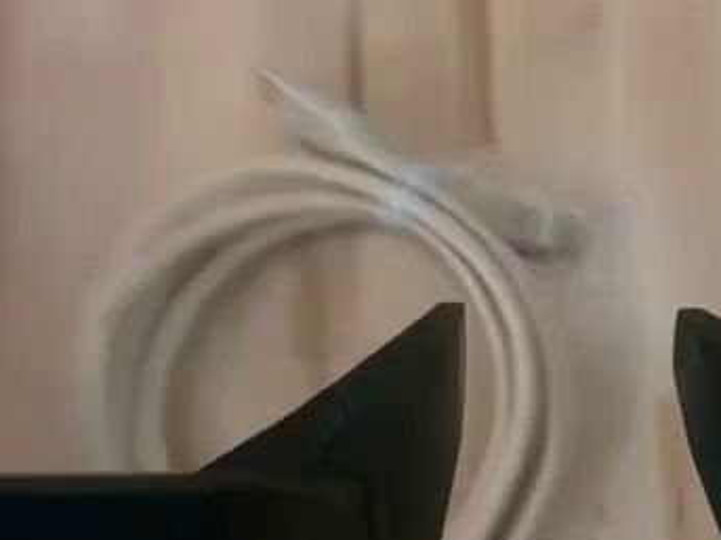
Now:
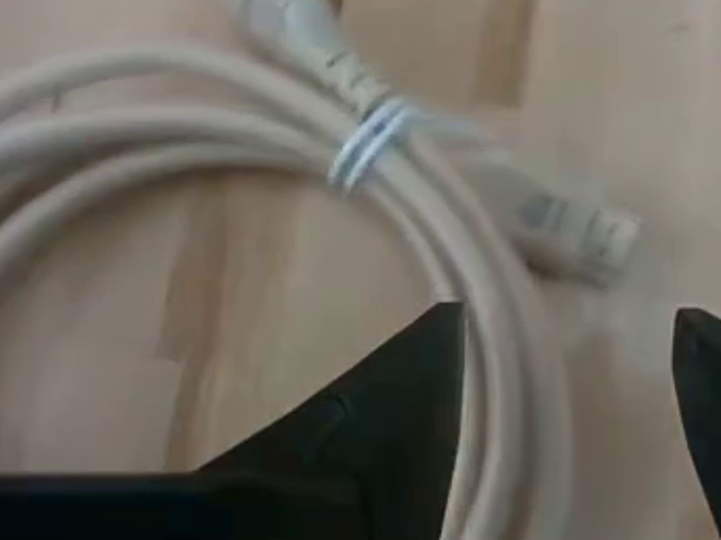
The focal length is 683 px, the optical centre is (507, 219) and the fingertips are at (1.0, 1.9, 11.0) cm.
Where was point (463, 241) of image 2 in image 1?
[478, 251]
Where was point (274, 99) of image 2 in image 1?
[335, 182]
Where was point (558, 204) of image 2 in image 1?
[533, 214]
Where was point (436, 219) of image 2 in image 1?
[458, 240]
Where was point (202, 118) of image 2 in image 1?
[294, 204]
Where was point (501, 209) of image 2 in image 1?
[498, 221]
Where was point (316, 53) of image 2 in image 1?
[357, 146]
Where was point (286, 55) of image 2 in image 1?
[337, 151]
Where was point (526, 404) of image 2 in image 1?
[539, 369]
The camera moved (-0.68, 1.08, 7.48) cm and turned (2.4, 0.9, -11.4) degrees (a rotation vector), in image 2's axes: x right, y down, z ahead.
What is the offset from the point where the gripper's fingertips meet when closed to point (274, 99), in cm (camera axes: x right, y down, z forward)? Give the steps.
Same point in image 1: (335, 182)
Lens distortion: small
Without the rotation = (335, 182) rotated by (-2.4, -0.9, 11.4) degrees = (332, 176)
Disparity in y = 176 - 99 = 77 px
Pixels from centre = 176 - 219 = -43 px
Depth = (focal length * move down - pixels from centre * move ahead) / disparity = (683 * 1.08 - (-43) * 7.48) / 77 = (737.64 - (-321.64)) / 77 = 1059.28 / 77 = 13.8 cm
Right of the camera = (x - centre x) * depth / focal length = (274 - 507) * 13.8 / 683 = -4.7 cm
Down from the camera = (y - centre y) * depth / focal length = (99 - 219) * 13.8 / 683 = -2.4 cm
Offset = (right, down, depth) - fingertips = (-4.7, -2.4, 13.8) - (1.0, 1.9, 11.0) = (-5.7, -4.3, 2.8) cm
Would the fingertips close on that exact spot? no
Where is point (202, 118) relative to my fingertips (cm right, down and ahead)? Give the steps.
Same point in image 1: (294, 204)
Lens distortion: small
Without the rotation = (294, 204) rotated by (-2.4, -0.9, 11.4) degrees = (287, 189)
Disparity in x = 287 - 202 = 85 px
Pixels from centre = 287 - 507 = -220 px
Depth = (focal length * move right - pixels from centre * move ahead) / disparity = (683 * (-0.68) - (-220) * 7.48) / 85 = (-464.44 - (-1645.6)) / 85 = 1181.16 / 85 = 13.9 cm
Right of the camera = (x - centre x) * depth / focal length = (202 - 507) * 13.9 / 683 = -6.2 cm
Down from the camera = (y - centre y) * depth / focal length = (118 - 219) * 13.9 / 683 = -2.1 cm
Offset = (right, down, depth) - fingertips = (-6.2, -2.1, 13.9) - (1.0, 1.9, 11.0) = (-7.2, -4.0, 2.9) cm
Would the fingertips close on that exact spot? no
